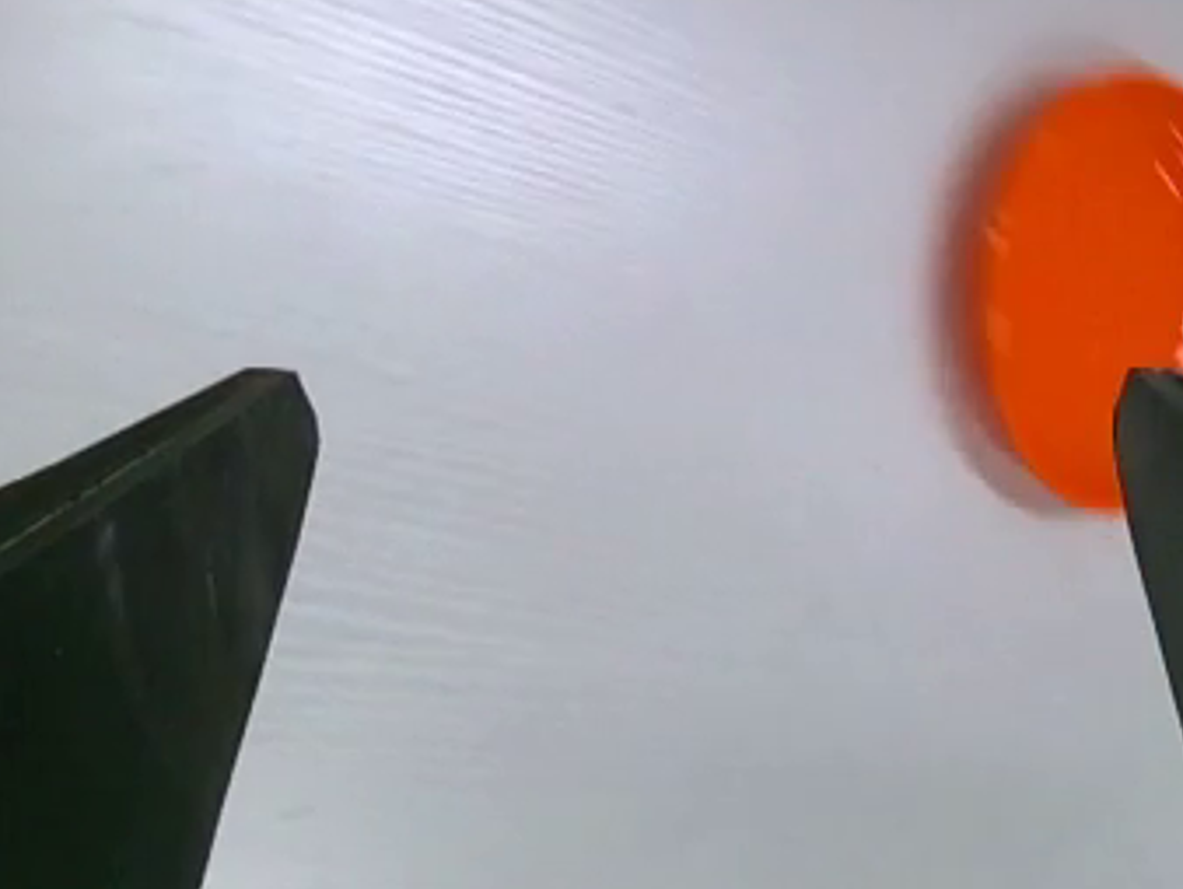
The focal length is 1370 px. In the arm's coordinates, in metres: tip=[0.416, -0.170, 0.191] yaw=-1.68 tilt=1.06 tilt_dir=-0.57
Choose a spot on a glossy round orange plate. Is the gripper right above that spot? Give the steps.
Glossy round orange plate: pixel (1118, 260)
Spot straight below the gripper: (210, 332)
Gap right in the picture: about 0.302 m
Gap up in the picture: about 0.014 m
Picture right, in the arm's axes = (cos(yaw), sin(yaw)) = (cos(-1.68), sin(-1.68)) = (-0.109, -0.994)
Picture up, in the arm's axes = (-sin(yaw), cos(yaw)) = (0.994, -0.109)
Move = gap right * picture right + gap up * picture up = 0.302 * (-0.109, -0.994) + 0.014 * (0.994, -0.109) = (-0.019, -0.302) m
New position = tip + move = (0.416, -0.170) + (-0.019, -0.302) = (0.397, -0.472) m
Distance to move = sqrt((-0.019)^2 + (-0.302)^2) = 0.303 m
Lined up (within 0.02 m)? 0.303 >= 0.02, so no
